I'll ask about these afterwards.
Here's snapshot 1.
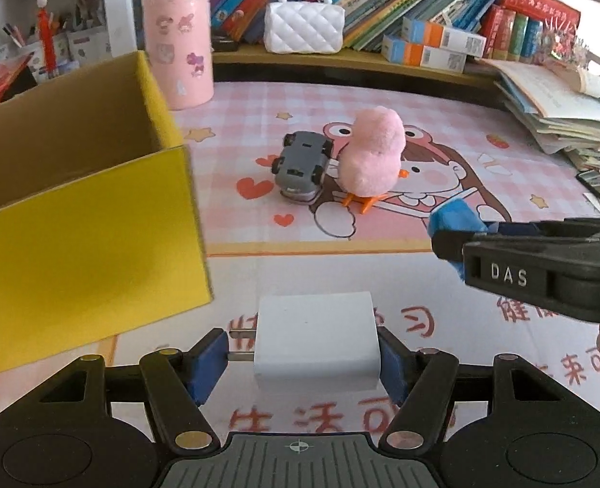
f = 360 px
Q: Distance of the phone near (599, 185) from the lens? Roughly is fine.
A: approximately 39 cm
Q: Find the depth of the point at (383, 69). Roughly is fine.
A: approximately 53 cm
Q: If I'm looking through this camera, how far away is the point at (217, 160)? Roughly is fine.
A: approximately 36 cm
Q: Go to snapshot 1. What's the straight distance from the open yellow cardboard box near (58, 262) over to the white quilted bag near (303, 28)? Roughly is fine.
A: approximately 50 cm
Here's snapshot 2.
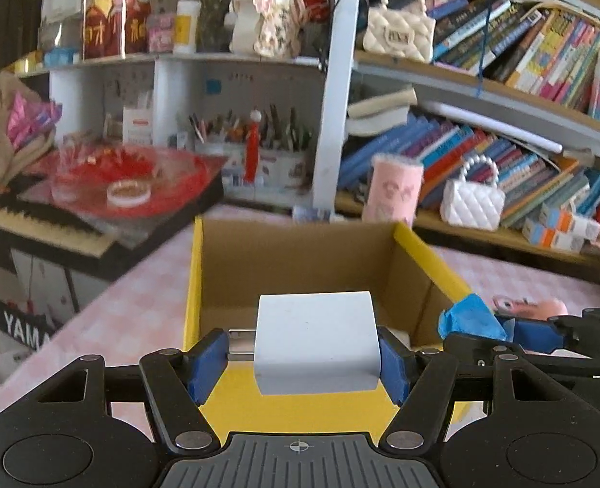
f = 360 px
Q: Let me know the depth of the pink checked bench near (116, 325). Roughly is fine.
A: approximately 37 cm
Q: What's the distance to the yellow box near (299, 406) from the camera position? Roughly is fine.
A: approximately 22 cm
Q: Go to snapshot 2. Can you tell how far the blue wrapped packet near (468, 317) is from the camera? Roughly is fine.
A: approximately 19 cm
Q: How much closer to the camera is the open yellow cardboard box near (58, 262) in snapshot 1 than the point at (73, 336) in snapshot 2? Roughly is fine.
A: 18 cm
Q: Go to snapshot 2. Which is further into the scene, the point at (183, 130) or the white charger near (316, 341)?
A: the point at (183, 130)
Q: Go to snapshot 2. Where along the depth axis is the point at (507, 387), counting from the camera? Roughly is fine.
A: approximately 7 cm
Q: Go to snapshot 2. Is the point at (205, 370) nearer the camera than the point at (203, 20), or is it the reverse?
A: the point at (205, 370)
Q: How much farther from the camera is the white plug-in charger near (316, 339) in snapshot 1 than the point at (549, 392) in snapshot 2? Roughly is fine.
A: 6 cm
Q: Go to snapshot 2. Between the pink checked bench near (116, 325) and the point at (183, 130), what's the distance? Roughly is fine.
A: approximately 64 cm
